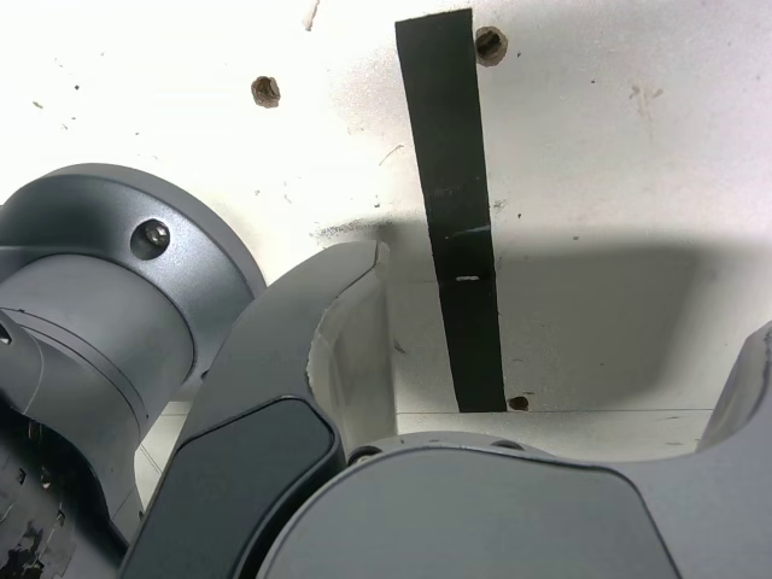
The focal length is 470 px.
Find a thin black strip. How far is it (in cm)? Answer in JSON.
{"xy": [436, 45], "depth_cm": 12.3}
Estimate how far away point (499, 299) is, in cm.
16.7
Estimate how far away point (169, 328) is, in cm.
15.5
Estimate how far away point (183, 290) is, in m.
0.16
